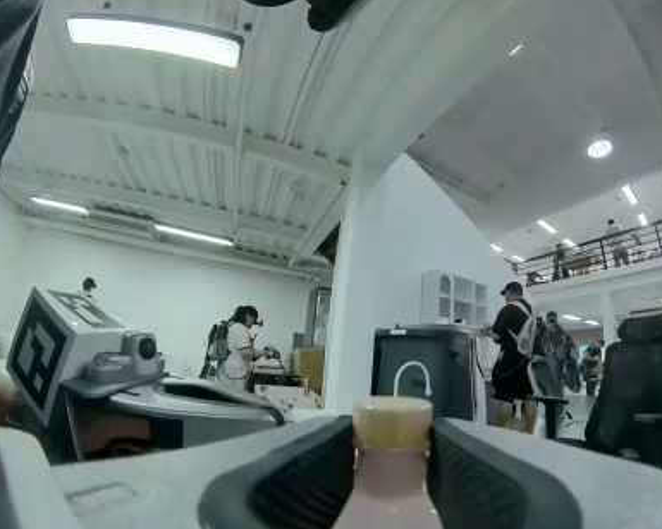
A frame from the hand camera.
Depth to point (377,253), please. 2.0 meters
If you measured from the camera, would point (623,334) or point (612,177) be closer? point (623,334)
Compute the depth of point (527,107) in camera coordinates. 3.7 meters
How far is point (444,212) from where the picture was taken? 3.5 meters
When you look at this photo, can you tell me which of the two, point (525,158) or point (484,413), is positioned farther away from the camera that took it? point (525,158)
